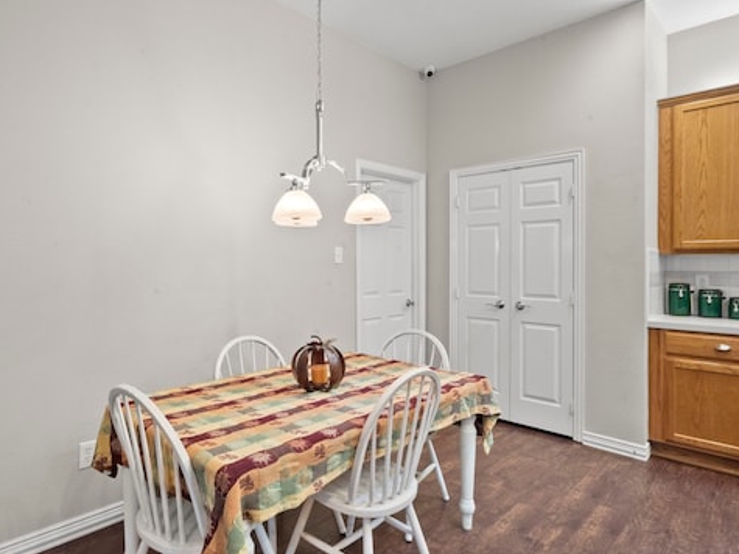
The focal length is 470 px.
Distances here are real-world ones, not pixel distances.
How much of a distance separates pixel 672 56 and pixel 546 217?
1.49 meters

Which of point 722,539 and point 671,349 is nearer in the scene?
point 722,539

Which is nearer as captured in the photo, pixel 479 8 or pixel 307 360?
pixel 307 360

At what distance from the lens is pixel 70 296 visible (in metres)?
2.08

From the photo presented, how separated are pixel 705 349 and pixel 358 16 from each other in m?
3.05

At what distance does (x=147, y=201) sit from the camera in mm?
2352

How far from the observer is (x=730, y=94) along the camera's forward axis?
3182 millimetres

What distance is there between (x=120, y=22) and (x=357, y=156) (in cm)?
184

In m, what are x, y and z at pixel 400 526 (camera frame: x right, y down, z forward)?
(0.11, 0.98, 1.93)

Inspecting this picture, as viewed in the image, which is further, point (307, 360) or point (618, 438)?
point (618, 438)

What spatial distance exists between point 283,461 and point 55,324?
138cm

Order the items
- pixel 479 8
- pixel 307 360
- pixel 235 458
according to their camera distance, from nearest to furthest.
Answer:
pixel 235 458, pixel 307 360, pixel 479 8

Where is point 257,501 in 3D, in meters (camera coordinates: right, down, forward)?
(-0.32, 0.62, 1.33)

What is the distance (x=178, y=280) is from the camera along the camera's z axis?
8.20 ft

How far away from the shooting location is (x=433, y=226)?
14.0 feet

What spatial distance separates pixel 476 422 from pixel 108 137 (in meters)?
2.28

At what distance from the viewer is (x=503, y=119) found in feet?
12.6

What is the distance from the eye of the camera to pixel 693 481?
9.91ft

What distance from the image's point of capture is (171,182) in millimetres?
2459

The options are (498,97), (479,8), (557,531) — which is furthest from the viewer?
(498,97)

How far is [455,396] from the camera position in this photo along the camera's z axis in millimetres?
2111

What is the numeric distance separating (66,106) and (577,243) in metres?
3.28

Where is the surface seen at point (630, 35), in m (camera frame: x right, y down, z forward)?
(1.70, -1.60, 3.26)
